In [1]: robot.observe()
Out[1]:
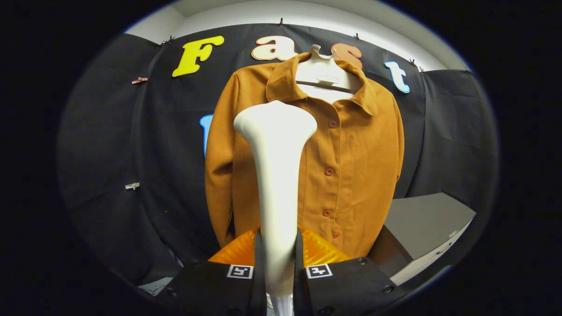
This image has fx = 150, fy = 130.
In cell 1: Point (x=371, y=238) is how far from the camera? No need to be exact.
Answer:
29 cm
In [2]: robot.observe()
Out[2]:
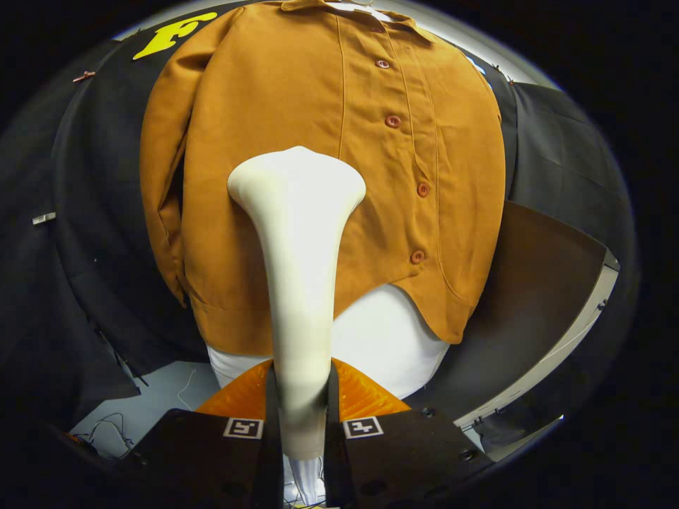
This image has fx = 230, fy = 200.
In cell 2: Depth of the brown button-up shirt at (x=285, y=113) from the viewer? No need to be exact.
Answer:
16 cm
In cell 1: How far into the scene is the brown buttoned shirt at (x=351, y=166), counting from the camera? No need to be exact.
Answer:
28 cm
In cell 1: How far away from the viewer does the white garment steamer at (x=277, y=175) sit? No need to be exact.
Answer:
11 cm
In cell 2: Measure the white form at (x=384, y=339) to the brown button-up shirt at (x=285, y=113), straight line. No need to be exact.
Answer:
29 cm
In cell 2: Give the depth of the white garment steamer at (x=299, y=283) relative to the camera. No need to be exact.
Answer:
11 cm
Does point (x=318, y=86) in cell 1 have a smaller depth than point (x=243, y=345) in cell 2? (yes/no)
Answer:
No
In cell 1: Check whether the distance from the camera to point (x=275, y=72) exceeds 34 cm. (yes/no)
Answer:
No
